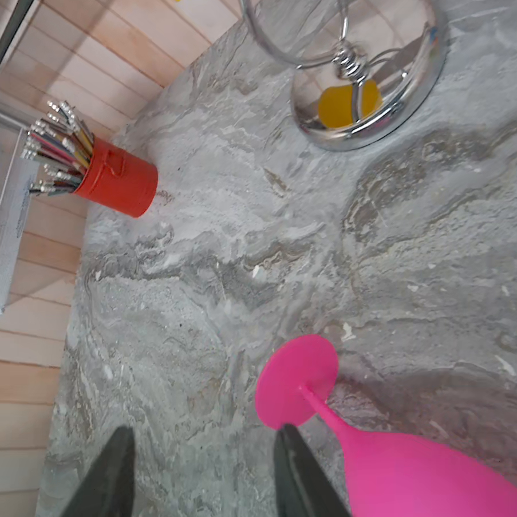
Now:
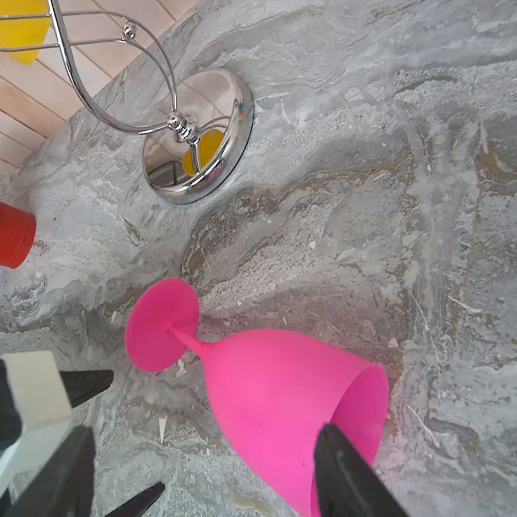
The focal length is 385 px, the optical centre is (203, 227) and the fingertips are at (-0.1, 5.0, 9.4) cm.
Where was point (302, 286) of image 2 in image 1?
out of view
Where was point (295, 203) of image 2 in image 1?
out of view
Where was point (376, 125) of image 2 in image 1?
out of view
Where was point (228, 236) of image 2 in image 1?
[412, 187]
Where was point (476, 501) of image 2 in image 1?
out of view
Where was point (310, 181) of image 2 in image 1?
out of view
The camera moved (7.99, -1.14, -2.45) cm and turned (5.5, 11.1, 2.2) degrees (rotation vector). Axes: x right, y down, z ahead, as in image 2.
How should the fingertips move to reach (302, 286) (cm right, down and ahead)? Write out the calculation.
Same point in image 1: out of view, so can't triangulate
Depth ≈ 29.2 cm
Right of the camera ≈ 7.6 cm
Down from the camera ≈ 4.2 cm
From the fingertips = (right, down, depth) - fingertips = (7.6, 4.2, 29.2) - (-0.1, 5.0, 9.4) = (7.7, -0.8, 19.8) cm
Between the fingers? no
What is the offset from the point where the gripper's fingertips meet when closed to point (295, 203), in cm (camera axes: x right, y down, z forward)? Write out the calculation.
Same point in image 1: out of view, so can't triangulate
Depth ≈ 31.8 cm
Right of the camera = (x - centre x) · depth / focal length = (295 - 203) · 31.8 / 385 = 7.6 cm
Down from the camera = (y - centre y) · depth / focal length = (203 - 227) · 31.8 / 385 = -2.0 cm
From the fingertips = (right, down, depth) - fingertips = (7.6, -2.0, 31.8) - (-0.1, 5.0, 9.4) = (7.7, -7.0, 22.4) cm
Between the fingers? no
